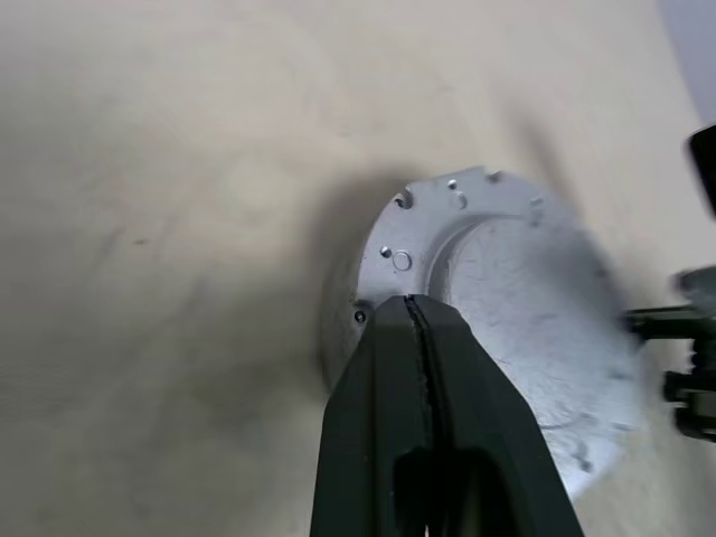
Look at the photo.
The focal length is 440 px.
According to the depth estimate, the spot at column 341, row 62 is 14 cm from the camera.
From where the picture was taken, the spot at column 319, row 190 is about 12 cm away.
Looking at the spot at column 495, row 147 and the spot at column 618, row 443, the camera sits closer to the spot at column 618, row 443.
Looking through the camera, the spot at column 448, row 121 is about 16 cm away.
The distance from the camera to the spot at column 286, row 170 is 12 cm.
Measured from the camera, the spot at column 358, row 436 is 6 cm away.
